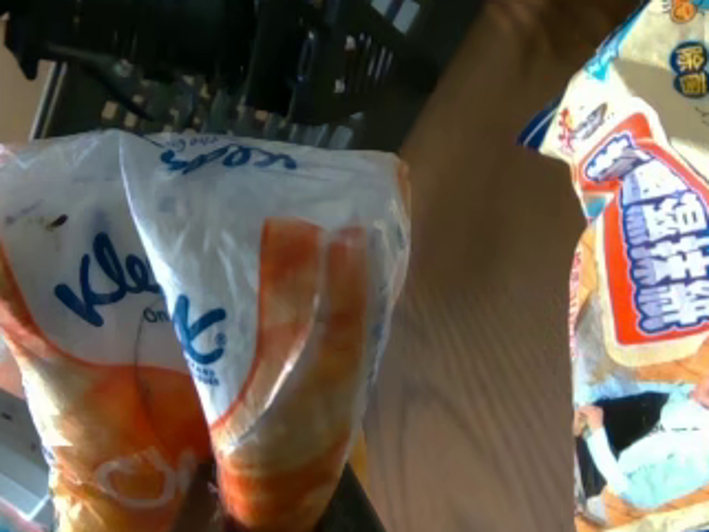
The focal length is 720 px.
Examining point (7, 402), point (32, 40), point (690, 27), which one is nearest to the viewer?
point (690, 27)

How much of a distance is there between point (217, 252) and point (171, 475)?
0.121ft

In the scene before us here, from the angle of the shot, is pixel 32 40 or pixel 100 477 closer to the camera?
pixel 100 477

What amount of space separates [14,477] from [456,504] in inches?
11.25

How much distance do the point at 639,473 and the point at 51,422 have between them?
0.628 feet

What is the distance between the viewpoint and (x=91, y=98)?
503mm

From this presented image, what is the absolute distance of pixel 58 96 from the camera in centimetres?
49.3

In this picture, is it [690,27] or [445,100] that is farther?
[445,100]

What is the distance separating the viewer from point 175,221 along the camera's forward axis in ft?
0.248

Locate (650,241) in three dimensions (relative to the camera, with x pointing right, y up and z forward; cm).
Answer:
(9.9, 0.8, 26.0)

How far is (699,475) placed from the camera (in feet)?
0.712

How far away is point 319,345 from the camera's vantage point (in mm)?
74

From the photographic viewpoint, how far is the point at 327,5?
32.7cm

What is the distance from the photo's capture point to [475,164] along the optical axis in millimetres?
482

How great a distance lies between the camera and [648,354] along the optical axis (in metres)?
0.248

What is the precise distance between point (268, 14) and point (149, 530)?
288 mm

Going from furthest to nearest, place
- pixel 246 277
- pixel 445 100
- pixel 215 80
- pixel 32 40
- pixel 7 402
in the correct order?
pixel 445 100, pixel 7 402, pixel 215 80, pixel 32 40, pixel 246 277

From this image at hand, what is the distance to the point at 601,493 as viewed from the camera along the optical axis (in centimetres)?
24.4

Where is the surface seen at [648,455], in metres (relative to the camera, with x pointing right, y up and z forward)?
(0.086, -0.056, 0.227)

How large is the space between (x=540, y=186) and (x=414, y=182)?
0.161 metres

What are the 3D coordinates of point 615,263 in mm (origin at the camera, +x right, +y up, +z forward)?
(90, 1, 266)

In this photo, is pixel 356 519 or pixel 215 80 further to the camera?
pixel 215 80

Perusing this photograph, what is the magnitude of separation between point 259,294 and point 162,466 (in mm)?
35
